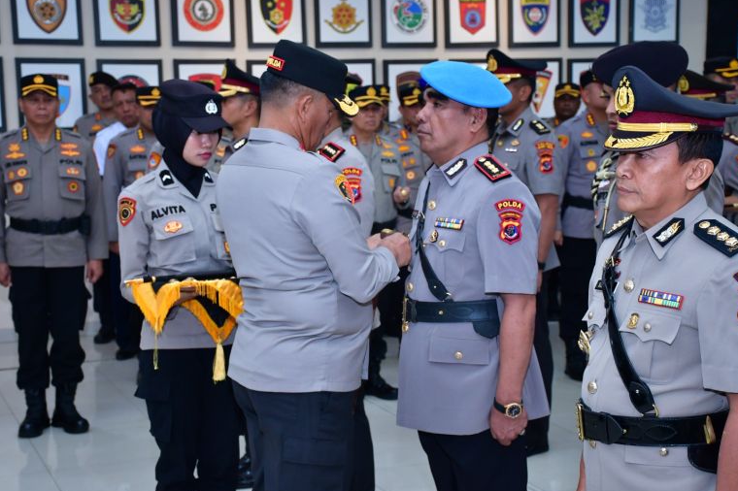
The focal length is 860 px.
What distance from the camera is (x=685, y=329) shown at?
1682mm

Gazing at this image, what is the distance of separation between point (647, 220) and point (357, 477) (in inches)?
48.3

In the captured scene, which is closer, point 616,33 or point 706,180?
point 706,180

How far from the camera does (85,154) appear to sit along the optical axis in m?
4.76

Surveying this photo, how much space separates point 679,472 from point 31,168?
3861mm

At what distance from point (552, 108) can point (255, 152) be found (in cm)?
666

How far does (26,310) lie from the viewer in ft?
14.9

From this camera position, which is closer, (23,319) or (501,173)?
(501,173)

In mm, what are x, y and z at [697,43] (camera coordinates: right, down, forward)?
(3253, -2004, 8585)

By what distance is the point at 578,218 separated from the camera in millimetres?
5523

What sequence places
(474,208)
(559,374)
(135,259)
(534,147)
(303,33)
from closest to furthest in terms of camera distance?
(474,208)
(135,259)
(534,147)
(559,374)
(303,33)

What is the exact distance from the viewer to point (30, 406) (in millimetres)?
4630

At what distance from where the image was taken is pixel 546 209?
4.31 m

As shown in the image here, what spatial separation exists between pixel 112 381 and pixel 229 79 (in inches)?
110

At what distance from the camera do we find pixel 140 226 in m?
2.91

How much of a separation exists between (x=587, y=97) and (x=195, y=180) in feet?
11.7

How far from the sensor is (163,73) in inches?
286

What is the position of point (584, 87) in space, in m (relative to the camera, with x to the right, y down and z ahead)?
(1.47, -1.08, 5.94)

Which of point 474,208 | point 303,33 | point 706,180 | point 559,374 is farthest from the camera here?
point 303,33

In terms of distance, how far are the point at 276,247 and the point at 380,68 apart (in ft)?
19.5

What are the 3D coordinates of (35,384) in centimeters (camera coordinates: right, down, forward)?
(-178, 74, 459)

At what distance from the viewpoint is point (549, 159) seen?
13.9 feet

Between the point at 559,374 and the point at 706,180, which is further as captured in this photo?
the point at 559,374
